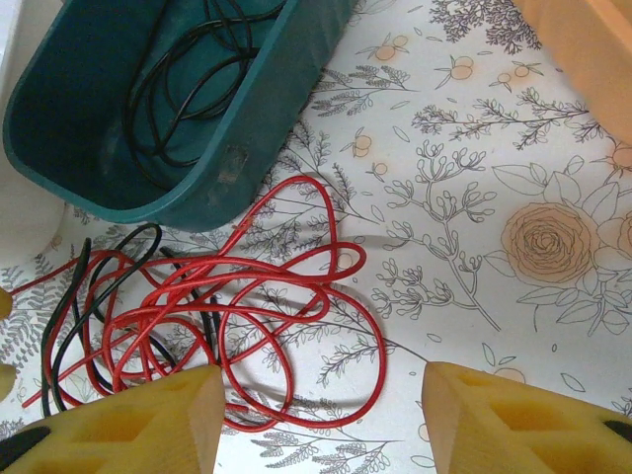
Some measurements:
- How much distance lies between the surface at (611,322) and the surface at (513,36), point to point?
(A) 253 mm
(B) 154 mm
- B
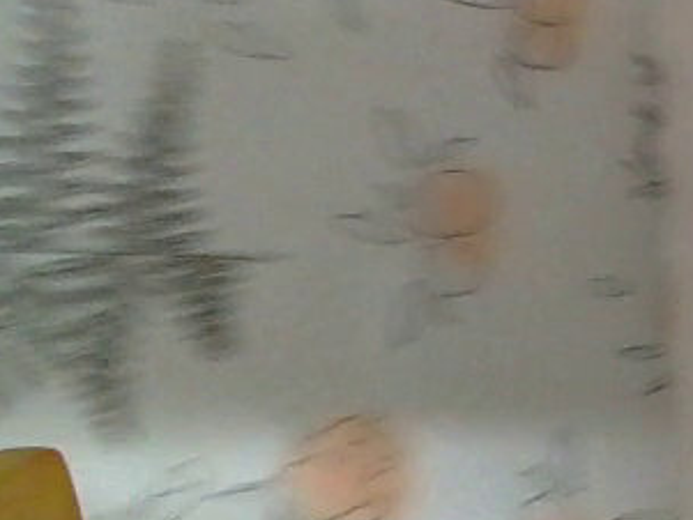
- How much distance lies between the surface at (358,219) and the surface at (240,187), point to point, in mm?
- 18 mm
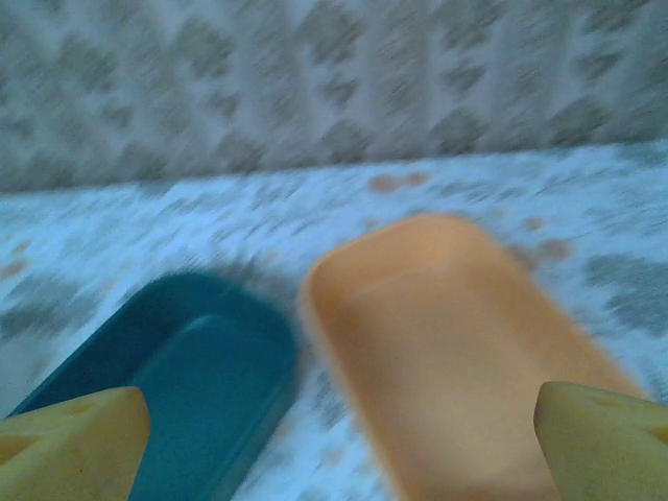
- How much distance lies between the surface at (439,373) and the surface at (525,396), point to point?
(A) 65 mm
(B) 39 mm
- A
